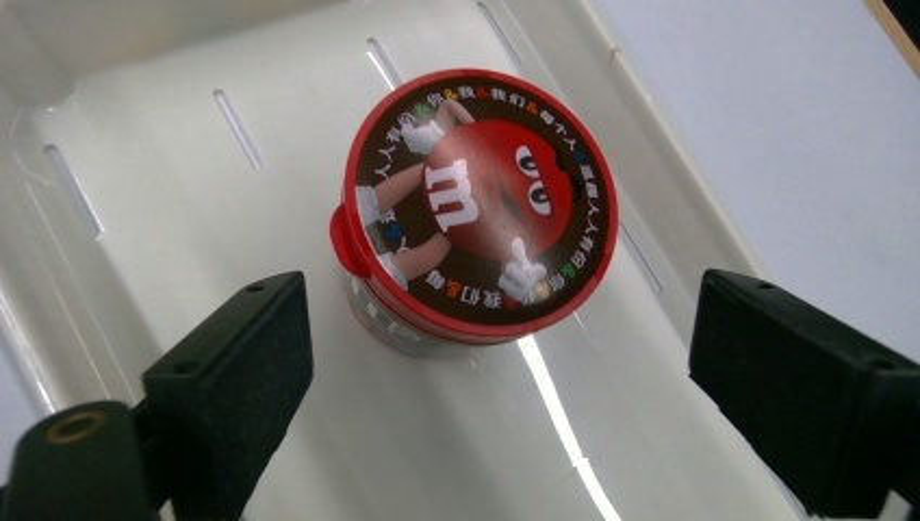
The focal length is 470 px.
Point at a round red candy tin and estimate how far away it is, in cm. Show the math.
Pixel: (474, 220)
Endpoints: (346, 174), (613, 243)
Span in the image = sqrt((613 - 346)**2 + (243 - 174)**2) = 276 px
Actual span ~ 6.3 cm
Distance from the camera = focal length * actual span / span in the image = 470 * 6.3 / 276 = 10.7 cm
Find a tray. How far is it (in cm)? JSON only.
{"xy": [183, 107], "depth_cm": 17.0}
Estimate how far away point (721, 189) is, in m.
0.23
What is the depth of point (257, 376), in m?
0.07
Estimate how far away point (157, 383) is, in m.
0.06
